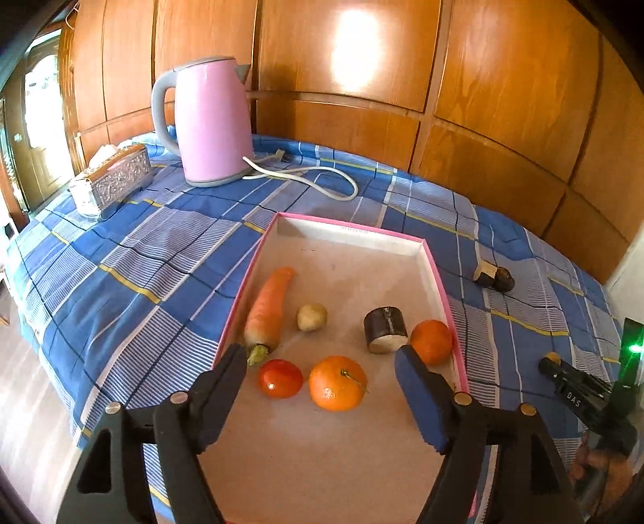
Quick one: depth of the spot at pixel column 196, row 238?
28.9 cm
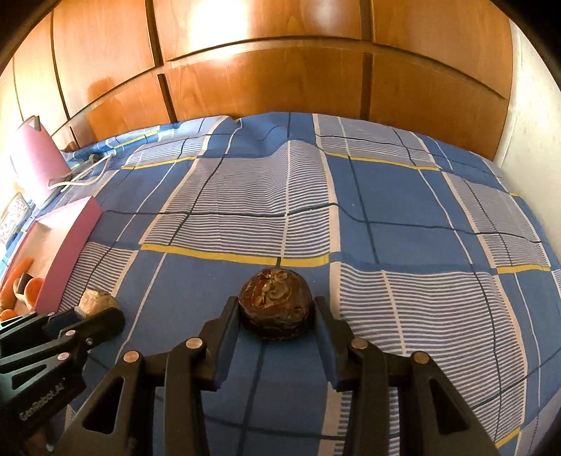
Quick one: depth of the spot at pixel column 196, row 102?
34.0 cm
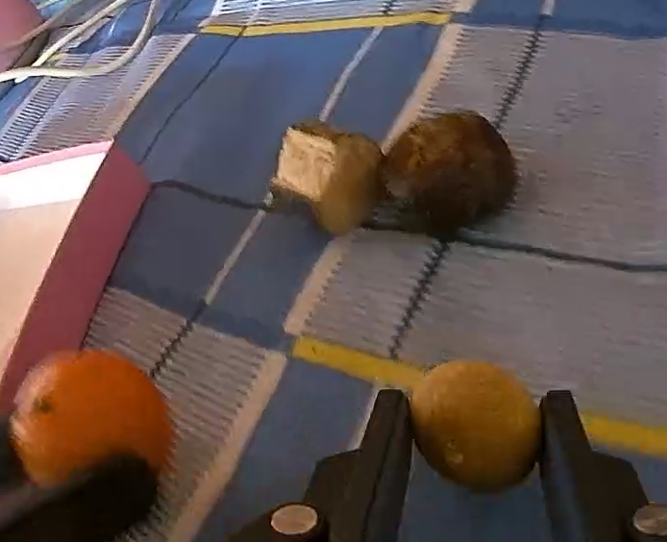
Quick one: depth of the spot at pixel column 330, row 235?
20.0 cm
